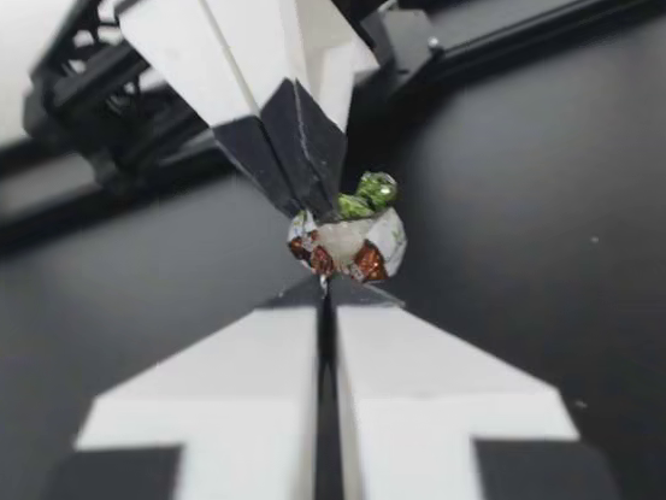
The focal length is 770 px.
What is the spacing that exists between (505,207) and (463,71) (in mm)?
186

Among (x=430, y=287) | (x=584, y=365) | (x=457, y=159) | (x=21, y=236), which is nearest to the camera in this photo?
(x=584, y=365)

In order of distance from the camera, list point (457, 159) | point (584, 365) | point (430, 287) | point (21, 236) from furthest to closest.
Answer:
point (21, 236) → point (457, 159) → point (430, 287) → point (584, 365)

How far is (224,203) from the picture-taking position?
59.9 cm

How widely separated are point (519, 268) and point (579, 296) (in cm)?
4.2

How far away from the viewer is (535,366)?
37.5 cm

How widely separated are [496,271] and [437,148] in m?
0.144

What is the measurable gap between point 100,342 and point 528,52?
38.8cm

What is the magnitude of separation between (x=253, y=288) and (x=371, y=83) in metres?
0.210

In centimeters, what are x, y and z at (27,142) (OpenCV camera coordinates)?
(-32.1, -11.3, 80.9)

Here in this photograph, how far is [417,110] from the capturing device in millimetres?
599

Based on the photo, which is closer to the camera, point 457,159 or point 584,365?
point 584,365

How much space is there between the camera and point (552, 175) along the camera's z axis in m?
0.481

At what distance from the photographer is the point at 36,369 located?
52.1 cm

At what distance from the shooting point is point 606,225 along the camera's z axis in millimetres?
430

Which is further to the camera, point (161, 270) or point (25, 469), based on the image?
point (161, 270)

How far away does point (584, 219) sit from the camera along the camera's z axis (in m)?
0.439

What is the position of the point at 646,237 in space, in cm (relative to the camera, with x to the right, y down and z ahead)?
(16.8, -0.6, 41.3)

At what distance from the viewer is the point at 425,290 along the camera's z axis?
1.454 feet

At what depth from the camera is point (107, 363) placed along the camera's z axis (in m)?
0.498

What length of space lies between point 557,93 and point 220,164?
0.275 metres

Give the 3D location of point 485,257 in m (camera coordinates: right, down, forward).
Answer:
(0.089, 0.004, 0.446)

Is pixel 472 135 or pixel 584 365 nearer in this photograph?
pixel 584 365
